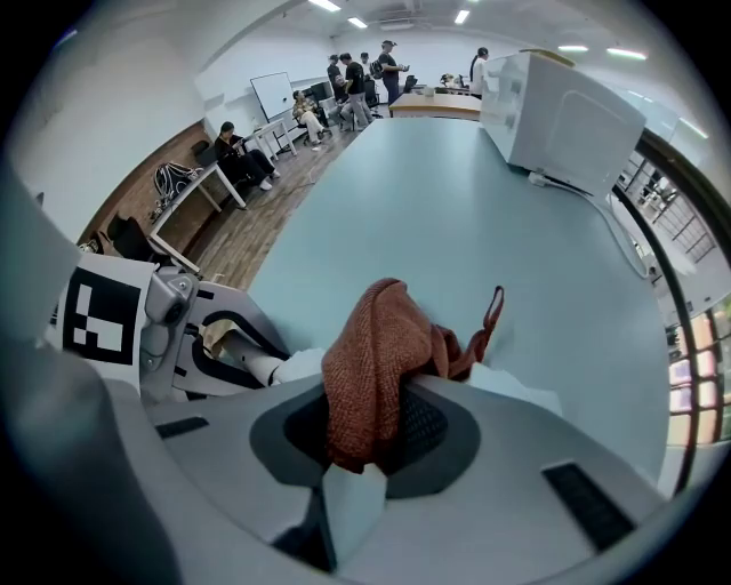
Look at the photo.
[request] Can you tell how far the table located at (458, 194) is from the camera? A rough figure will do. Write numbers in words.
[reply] two hundred sixty millimetres
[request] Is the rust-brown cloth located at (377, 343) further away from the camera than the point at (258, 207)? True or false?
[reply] false
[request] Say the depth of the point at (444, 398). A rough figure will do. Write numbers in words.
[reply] sixty-five millimetres
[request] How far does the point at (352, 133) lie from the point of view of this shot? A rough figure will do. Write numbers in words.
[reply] three thousand eighty-four millimetres
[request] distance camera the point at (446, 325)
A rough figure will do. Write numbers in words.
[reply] one hundred sixty-eight millimetres
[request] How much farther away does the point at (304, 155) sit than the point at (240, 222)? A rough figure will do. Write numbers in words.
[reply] seven hundred seventy millimetres
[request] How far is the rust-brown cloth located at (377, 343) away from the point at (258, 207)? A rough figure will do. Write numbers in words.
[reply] two thousand eight hundred sixty-five millimetres
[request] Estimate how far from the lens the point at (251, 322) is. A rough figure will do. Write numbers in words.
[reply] one hundred forty-one millimetres
